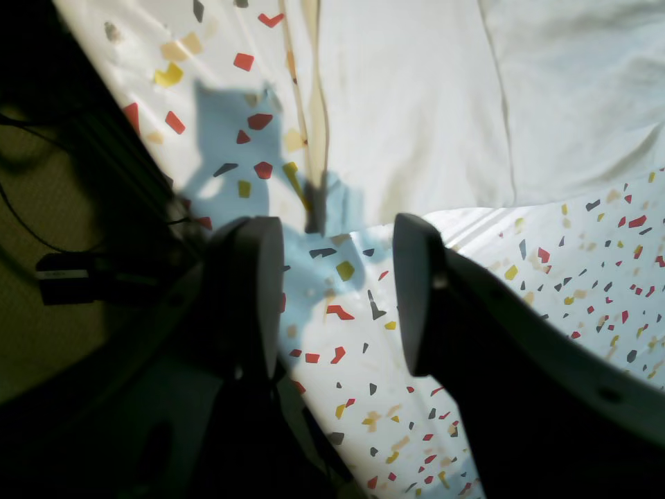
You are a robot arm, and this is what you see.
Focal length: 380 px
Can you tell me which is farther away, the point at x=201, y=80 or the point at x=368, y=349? the point at x=368, y=349
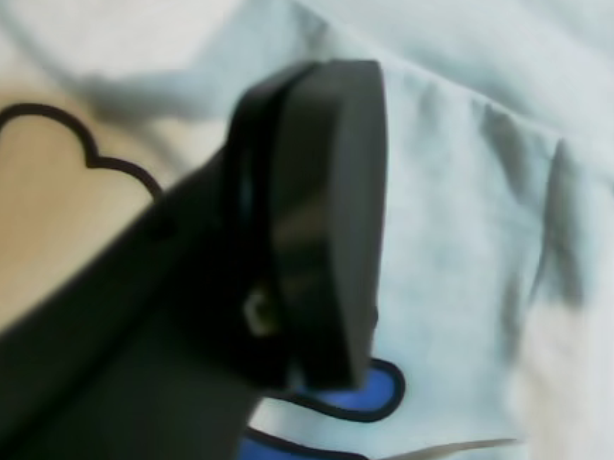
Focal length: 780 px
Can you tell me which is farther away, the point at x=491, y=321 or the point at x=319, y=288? the point at x=491, y=321
